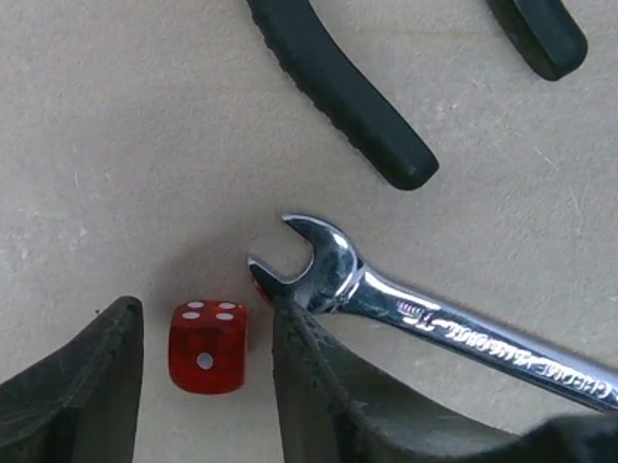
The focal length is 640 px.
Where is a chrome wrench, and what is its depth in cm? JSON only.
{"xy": [461, 334], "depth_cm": 15.2}
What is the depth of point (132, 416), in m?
0.131
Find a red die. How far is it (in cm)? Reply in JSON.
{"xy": [207, 347], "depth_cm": 14.8}
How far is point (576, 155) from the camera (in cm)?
14.4
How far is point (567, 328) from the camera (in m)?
0.151
